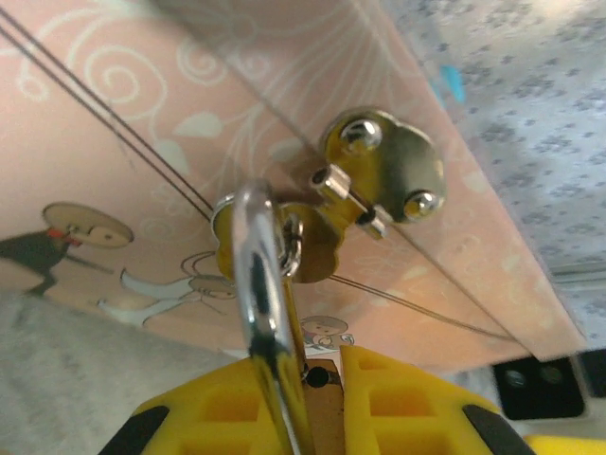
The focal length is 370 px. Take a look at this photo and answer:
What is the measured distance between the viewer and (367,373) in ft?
0.246

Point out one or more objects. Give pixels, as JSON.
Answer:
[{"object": "padlock", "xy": [258, 284]}, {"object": "hasp", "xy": [383, 175]}]

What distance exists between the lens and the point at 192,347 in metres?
0.156

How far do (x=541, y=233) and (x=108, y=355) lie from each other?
83.2 cm

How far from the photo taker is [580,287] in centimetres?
79.8

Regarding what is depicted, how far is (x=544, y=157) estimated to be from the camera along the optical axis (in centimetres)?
61.1

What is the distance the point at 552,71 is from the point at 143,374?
0.600m

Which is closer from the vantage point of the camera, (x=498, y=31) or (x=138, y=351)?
(x=138, y=351)

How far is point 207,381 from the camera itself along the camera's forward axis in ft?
0.238

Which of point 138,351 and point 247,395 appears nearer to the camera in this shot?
point 247,395

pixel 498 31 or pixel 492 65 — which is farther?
pixel 492 65

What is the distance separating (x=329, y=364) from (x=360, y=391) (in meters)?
0.013

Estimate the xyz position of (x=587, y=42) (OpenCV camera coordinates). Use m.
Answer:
(0.353, -0.234, 0.463)

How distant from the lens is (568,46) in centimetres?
47.3

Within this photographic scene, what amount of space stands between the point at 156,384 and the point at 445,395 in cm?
11.7

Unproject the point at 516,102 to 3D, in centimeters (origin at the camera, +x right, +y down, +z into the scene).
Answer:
(31.1, -18.6, 54.8)

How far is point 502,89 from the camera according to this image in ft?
1.763

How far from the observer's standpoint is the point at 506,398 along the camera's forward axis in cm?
20.1
